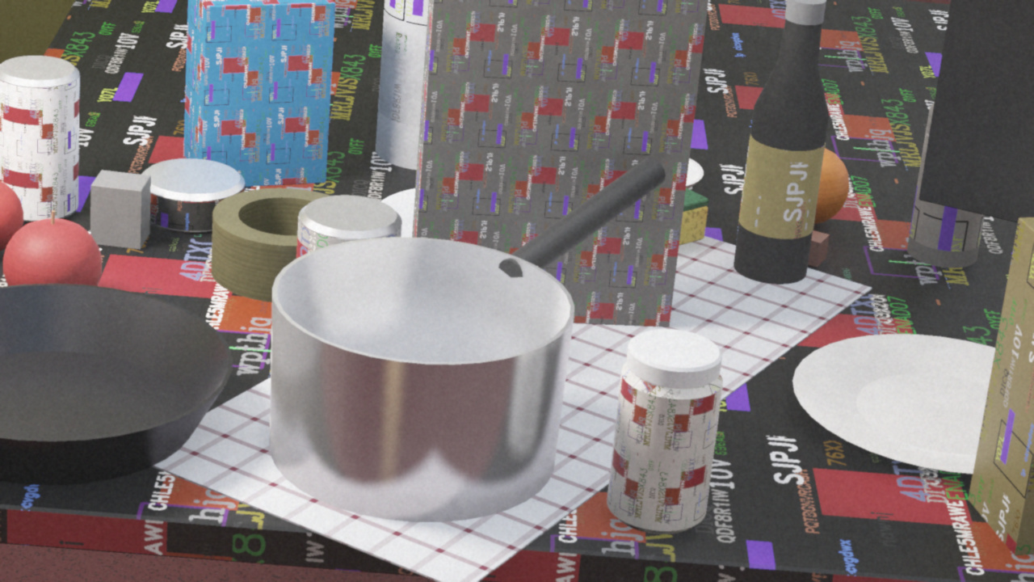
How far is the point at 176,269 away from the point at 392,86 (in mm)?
312

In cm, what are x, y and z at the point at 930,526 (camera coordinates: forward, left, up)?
(164.6, -27.5, -15.7)

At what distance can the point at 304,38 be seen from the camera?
6.721ft

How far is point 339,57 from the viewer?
94.85 inches

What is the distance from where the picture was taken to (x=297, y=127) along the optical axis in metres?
2.080

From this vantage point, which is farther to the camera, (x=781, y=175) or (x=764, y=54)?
(x=764, y=54)

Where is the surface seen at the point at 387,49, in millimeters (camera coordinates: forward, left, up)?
(2135, 112, 208)

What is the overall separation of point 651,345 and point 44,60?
2.117ft

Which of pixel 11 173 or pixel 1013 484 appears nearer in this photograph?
pixel 1013 484

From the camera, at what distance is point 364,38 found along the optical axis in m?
2.469

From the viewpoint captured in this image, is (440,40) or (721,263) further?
(721,263)

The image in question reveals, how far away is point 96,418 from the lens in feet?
5.500

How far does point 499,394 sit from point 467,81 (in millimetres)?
320

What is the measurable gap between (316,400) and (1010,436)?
1.490 feet

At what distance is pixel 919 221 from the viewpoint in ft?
6.741

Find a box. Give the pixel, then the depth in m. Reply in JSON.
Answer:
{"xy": [260, 87], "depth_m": 2.054}

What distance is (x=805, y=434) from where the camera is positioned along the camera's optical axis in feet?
5.757

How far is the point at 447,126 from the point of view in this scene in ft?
5.952

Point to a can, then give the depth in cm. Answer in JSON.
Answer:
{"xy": [40, 134], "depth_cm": 194.5}
